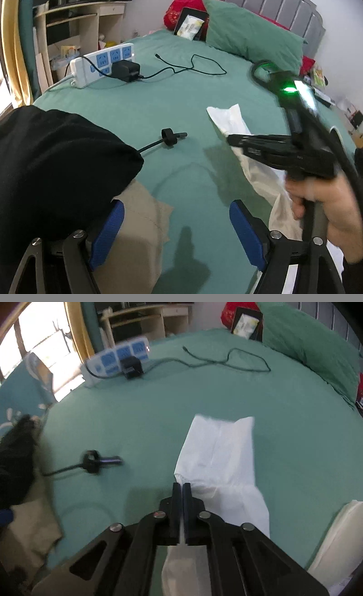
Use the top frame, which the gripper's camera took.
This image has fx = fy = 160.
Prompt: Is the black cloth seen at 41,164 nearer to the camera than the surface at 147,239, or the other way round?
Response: The black cloth seen at 41,164

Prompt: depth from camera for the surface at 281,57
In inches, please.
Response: Approximately 27.8 in

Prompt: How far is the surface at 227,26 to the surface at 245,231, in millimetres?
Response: Approximately 1010 mm

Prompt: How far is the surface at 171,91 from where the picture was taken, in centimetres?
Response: Approximately 34.4 cm

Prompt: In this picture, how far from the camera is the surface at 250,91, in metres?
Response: Approximately 0.462 m

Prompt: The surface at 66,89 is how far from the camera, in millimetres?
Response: Approximately 282 mm

